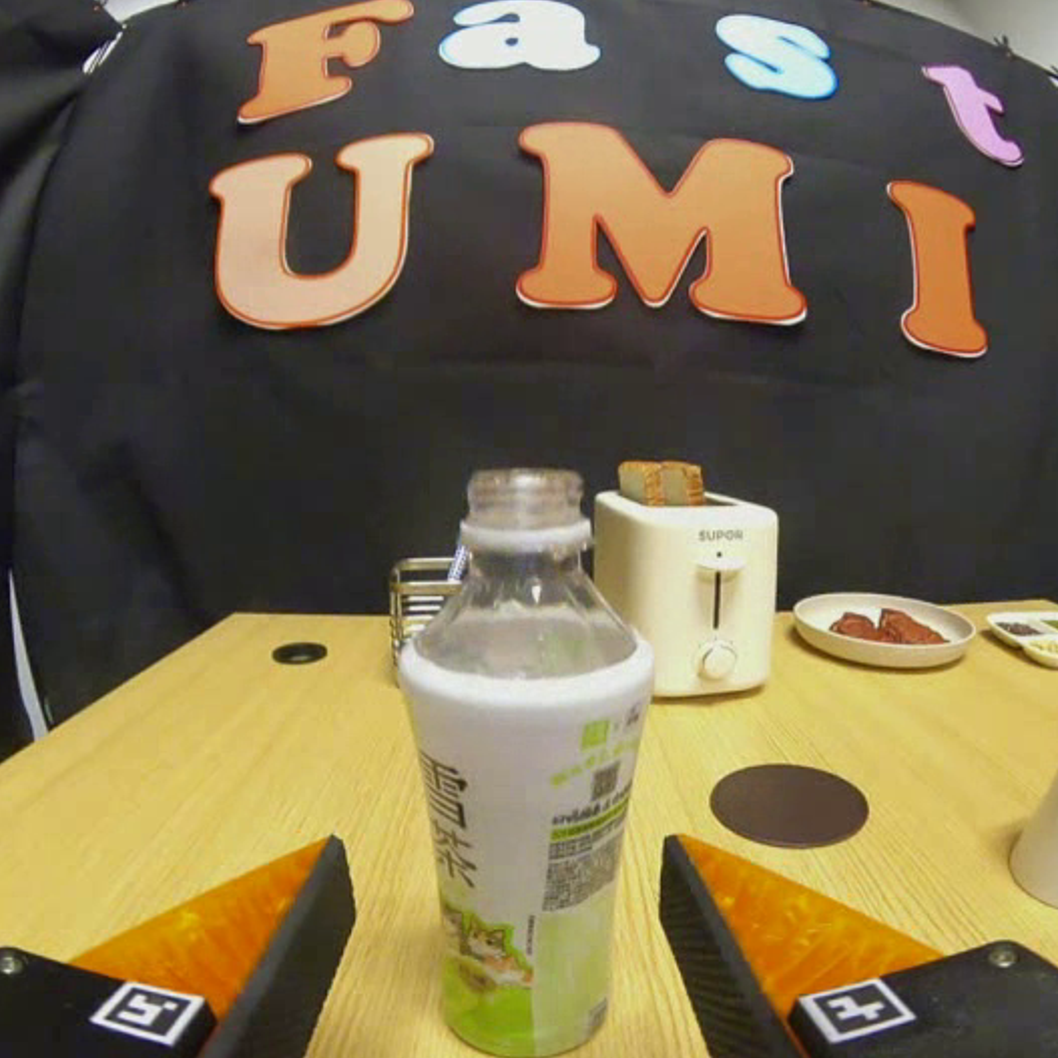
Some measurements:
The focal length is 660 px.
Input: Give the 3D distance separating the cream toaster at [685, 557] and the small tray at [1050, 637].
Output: Estimated: 0.449 m.
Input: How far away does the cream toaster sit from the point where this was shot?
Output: It's about 0.465 m away.
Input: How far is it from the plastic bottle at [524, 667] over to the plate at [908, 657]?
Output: The distance is about 0.506 m.
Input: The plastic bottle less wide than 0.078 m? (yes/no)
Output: yes
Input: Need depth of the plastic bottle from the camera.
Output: 0.129 m or so.
